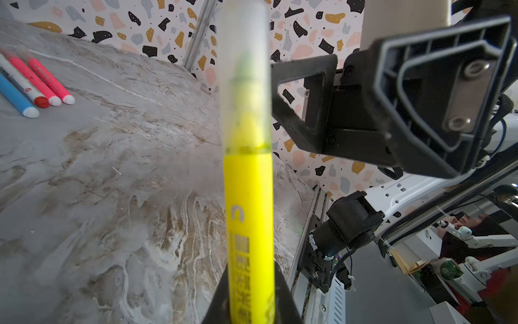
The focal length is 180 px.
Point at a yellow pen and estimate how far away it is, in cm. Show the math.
Location: (249, 210)
Edge pixels: (223, 163), (272, 161)
Apparent span = √((272 − 223)² + (163 − 161)²) = 49 px
Real span ≈ 1.4 cm
Distance from the camera = focal length × real span ÷ apparent span = 180 × 1.4 ÷ 49 = 5.1 cm
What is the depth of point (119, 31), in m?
0.543
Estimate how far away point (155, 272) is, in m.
0.217
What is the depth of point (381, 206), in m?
0.353
